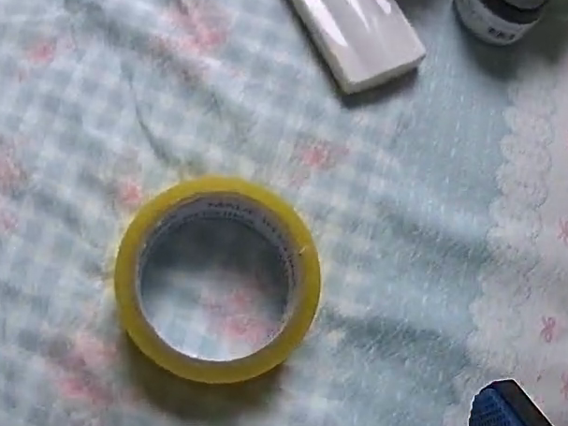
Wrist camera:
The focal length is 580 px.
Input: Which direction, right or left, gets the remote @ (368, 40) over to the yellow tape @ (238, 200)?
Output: Left.
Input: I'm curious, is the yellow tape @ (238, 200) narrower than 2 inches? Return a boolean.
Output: False
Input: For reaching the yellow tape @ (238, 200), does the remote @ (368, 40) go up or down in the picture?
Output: Down.
